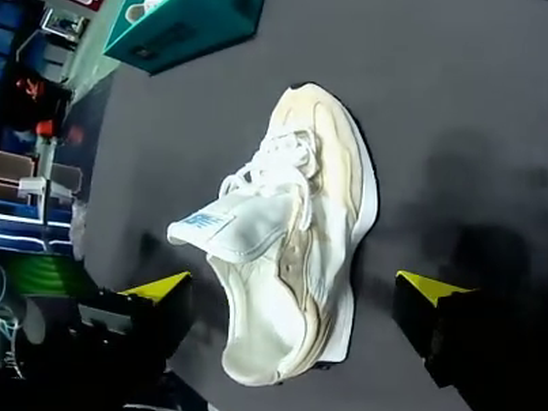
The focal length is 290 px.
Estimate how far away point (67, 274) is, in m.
3.008
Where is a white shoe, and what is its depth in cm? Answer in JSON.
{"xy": [286, 222], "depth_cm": 20.2}
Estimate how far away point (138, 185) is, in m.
0.555
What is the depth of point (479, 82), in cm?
22.3
